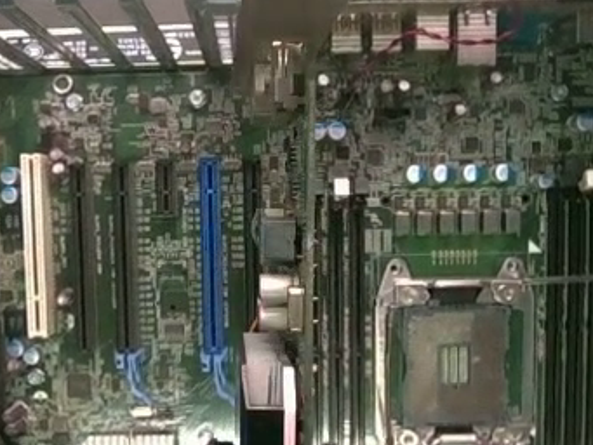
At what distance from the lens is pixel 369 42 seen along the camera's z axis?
322 millimetres

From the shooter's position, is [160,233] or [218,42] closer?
[218,42]

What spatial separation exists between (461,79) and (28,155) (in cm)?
20.5

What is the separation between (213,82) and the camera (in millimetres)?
325

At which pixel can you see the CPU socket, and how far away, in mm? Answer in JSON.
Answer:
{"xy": [461, 365], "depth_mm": 335}

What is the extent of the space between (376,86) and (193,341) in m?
0.15

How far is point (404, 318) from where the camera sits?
33.0 centimetres

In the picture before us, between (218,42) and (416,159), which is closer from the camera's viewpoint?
(218,42)

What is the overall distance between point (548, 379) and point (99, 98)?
0.25 m

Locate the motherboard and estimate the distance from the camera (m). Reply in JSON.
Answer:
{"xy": [157, 270], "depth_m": 0.324}

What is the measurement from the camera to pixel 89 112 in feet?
1.05

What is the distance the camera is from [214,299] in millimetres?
322

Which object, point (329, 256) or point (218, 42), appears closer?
point (218, 42)

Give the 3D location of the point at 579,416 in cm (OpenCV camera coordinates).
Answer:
(13.7, 9.4, 33.7)

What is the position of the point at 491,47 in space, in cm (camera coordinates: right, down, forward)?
(8.2, -7.4, 30.2)

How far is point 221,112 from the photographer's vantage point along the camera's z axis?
325 mm

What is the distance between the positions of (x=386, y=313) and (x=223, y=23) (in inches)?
6.25

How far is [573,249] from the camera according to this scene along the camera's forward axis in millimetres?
334

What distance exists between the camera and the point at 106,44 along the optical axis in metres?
0.27
